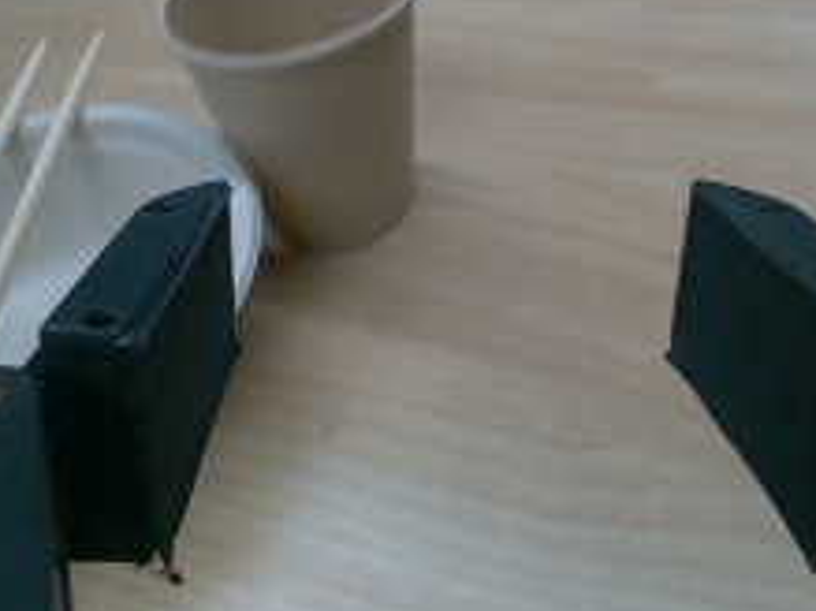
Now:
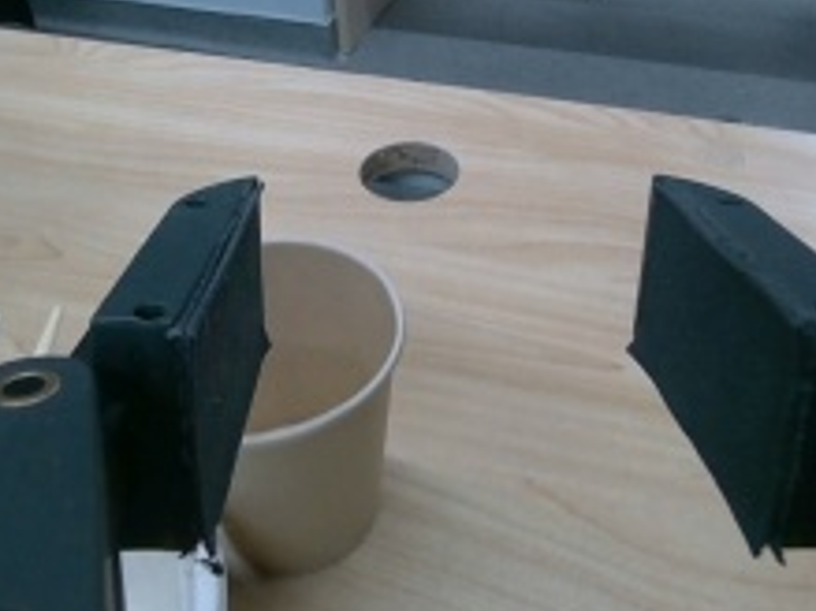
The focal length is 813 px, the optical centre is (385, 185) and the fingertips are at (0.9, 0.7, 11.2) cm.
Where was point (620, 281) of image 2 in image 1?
[655, 10]
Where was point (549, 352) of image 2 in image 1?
[584, 71]
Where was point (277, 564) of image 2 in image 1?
[315, 240]
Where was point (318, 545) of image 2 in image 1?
[356, 220]
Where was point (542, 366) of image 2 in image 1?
[575, 82]
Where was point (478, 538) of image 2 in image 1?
[508, 216]
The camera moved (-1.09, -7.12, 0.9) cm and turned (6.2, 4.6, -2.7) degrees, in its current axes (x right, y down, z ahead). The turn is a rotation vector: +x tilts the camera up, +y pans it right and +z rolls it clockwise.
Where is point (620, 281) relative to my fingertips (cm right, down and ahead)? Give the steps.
Match in image 1: (655, 10)
Lens distortion: small
Corrected for the turn = (655, 10) rotated by (-6.2, -4.6, 2.7) degrees = (586, 114)
Shift in y = 114 - 281 = -167 px
Pixels from centre = 114 - 185 = -71 px
Depth = (focal length * move down - pixels from centre * move ahead) / shift = (813 * (-7.12) - (-71) * 0.9) / (-167) = (-5788.56 - (-63.9)) / (-167) = -5724.66 / (-167) = 34.3 cm
Right of the camera = (x - centre x) * depth / focal length = (620 - 385) * 34.3 / 813 = 9.9 cm
Down from the camera = (y - centre y) * depth / focal length = (281 - 185) * 34.3 / 813 = 4.1 cm
From the fingertips = (right, down, depth) - fingertips = (9.9, 4.1, 34.3) - (0.9, 0.7, 11.2) = (9.0, 3.4, 23.1) cm
Between the fingers? no
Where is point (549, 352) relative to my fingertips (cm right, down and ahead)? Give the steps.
Match in image 1: (584, 71)
Lens distortion: small
Corrected for the turn = (584, 71) rotated by (-6.2, -4.6, 2.7) degrees = (518, 169)
Shift in y = 169 - 352 = -183 px
Pixels from centre = 169 - 185 = -16 px
Depth = (focal length * move down - pixels from centre * move ahead) / shift = (813 * (-7.12) - (-16) * 0.9) / (-183) = (-5788.56 - (-14.4)) / (-183) = -5774.16 / (-183) = 31.6 cm
Right of the camera = (x - centre x) * depth / focal length = (549 - 385) * 31.6 / 813 = 6.4 cm
Down from the camera = (y - centre y) * depth / focal length = (352 - 185) * 31.6 / 813 = 6.5 cm
From the fingertips = (right, down, depth) - fingertips = (6.4, 6.5, 31.6) - (0.9, 0.7, 11.2) = (5.5, 5.8, 20.4) cm
Between the fingers? no
